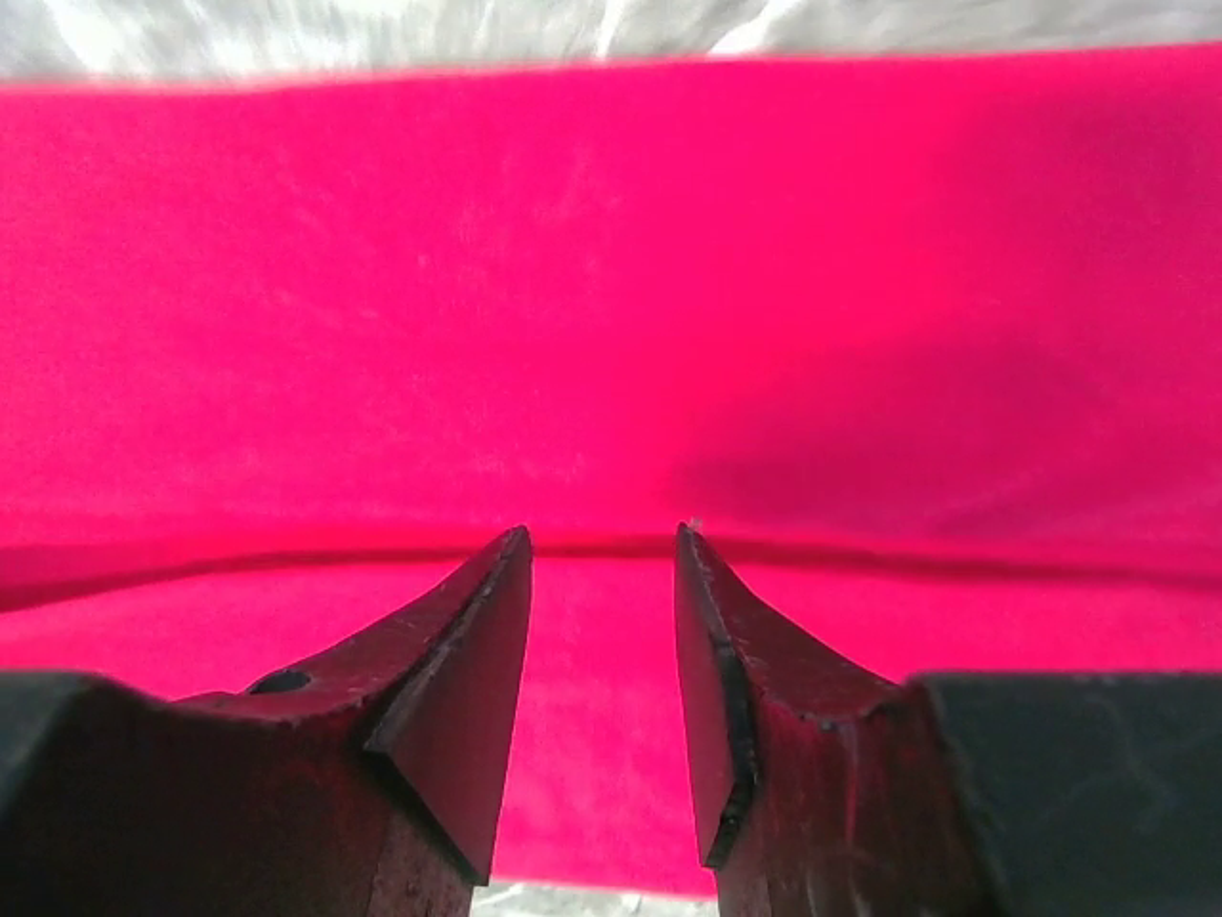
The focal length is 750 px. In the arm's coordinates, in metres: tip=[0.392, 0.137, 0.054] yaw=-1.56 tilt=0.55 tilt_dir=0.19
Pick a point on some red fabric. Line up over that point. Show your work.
Red fabric: at (871, 316)
Spot straight below the gripper: (623, 478)
Offset right in the picture ≈ 0.055 m
Offset up in the picture ≈ 0.040 m
Picture right, in the arm's axes = (cos(yaw), sin(yaw)) = (cos(-1.56), sin(-1.56)) = (0.011, -1.000)
Picture up, in the arm's axes = (-sin(yaw), cos(yaw)) = (1.000, 0.011)
Move = offset right × picture right + offset up × picture up = 0.055 × (0.011, -1.000) + 0.040 × (1.000, 0.011) = (0.041, -0.055) m
New position = tip + move = (0.392, 0.137) + (0.041, -0.055) = (0.433, 0.082) m
Distance to move = √(0.041² + (-0.055)²) = 0.069 m
Lined up already (within 0.02 m)? 0.069 ≥ 0.02, so no
